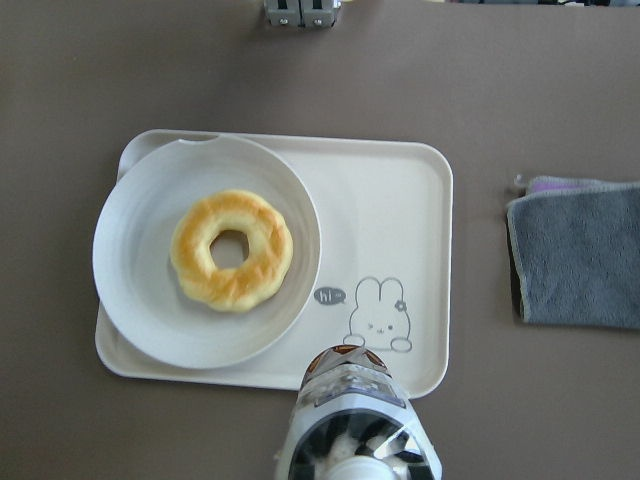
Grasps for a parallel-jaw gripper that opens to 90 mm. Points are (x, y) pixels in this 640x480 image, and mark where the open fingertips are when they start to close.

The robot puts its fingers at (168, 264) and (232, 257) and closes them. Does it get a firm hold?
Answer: Yes

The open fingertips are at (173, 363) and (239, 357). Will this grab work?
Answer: No

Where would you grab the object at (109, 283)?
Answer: [[165, 257], [230, 250]]

